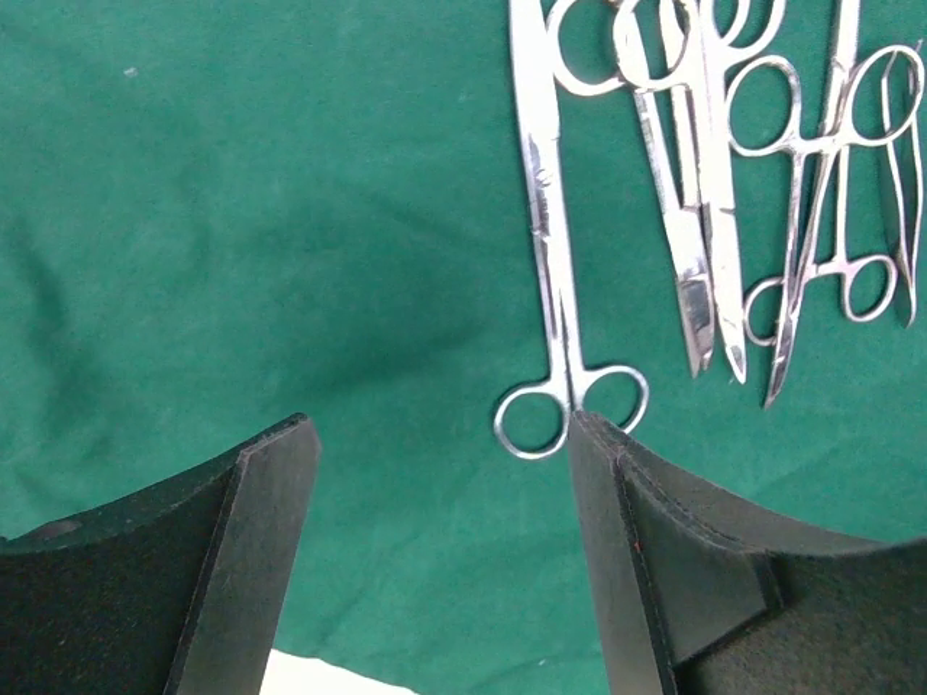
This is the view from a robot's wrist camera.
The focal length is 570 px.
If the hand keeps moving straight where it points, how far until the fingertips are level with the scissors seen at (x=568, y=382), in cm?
Only counting the approach direction, the scissors seen at (x=568, y=382) is forward of the fingertip plane by 4.0 centimeters.
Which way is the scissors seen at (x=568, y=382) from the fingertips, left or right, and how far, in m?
The sideways correction needed to align the end effector with the scissors seen at (x=568, y=382) is 0.043 meters right.
